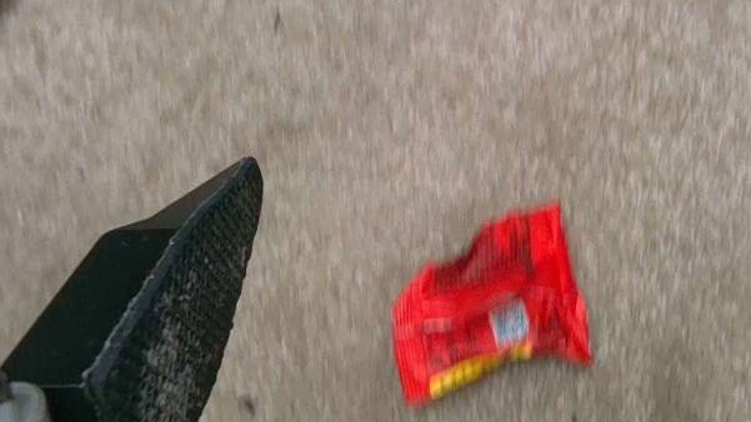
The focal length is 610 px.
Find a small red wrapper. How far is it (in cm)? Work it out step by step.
Location: (474, 312)
Opposite edges: (394, 324), (575, 282)
Size in the image = √((575 − 394)² + (324 − 282)²) = 186 px
True size ≈ 6.9 cm
Depth = focal length × true size / size in the image = 610 × 6.9 / 186 = 22.6 cm
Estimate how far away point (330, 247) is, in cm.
23.9
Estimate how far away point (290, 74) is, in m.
0.272
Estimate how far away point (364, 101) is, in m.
0.270
